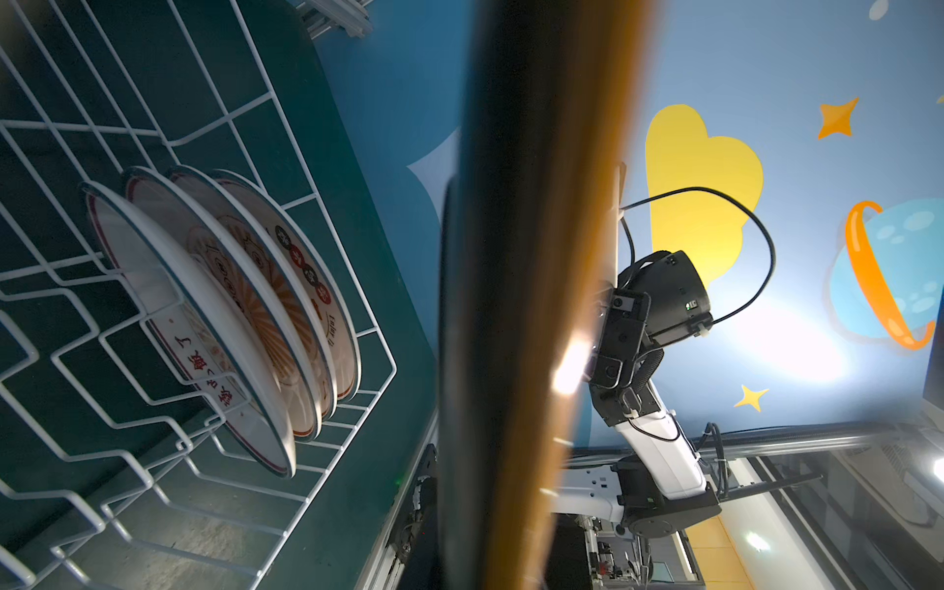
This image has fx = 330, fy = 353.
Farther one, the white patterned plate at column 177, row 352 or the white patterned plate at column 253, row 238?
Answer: the white patterned plate at column 177, row 352
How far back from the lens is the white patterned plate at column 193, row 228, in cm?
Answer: 17.8 centimetres
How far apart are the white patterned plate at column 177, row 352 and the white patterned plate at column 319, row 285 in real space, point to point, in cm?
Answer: 16.6 centimetres
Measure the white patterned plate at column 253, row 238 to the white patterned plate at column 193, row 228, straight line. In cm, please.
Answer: 2.8 centimetres
